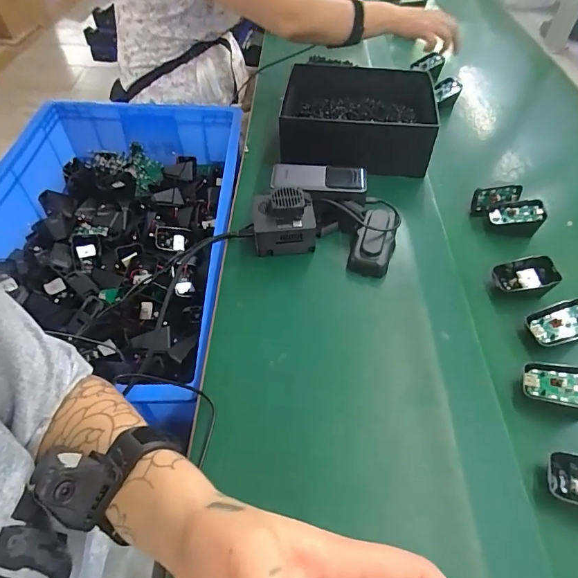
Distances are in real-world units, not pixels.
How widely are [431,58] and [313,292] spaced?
2.294ft

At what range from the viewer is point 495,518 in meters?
0.361

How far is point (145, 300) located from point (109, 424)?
0.361m

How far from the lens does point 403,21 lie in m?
0.793

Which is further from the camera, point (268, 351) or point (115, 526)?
point (268, 351)

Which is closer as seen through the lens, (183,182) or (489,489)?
(489,489)

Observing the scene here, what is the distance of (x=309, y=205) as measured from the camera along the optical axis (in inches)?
20.17

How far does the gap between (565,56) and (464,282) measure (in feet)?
3.034

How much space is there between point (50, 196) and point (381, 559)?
2.718 feet

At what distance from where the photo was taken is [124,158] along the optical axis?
88.9cm

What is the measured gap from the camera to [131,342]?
0.592m

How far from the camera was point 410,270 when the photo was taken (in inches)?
20.39

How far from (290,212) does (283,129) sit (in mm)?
179

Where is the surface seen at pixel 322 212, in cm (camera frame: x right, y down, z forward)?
(4.6, -10.3, 53.2)

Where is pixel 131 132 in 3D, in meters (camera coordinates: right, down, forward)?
(-0.336, -0.337, 0.873)

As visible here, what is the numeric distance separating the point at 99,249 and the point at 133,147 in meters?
0.293

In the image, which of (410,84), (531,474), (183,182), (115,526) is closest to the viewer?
(115,526)

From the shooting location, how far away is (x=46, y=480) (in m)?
0.218

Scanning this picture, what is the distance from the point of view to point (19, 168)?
0.736 meters

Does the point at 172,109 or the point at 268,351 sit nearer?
the point at 268,351

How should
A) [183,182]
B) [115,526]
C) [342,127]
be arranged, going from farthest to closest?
[183,182]
[342,127]
[115,526]

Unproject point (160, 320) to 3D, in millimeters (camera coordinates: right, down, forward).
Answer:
(-196, 48, 620)

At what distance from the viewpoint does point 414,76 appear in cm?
68.4
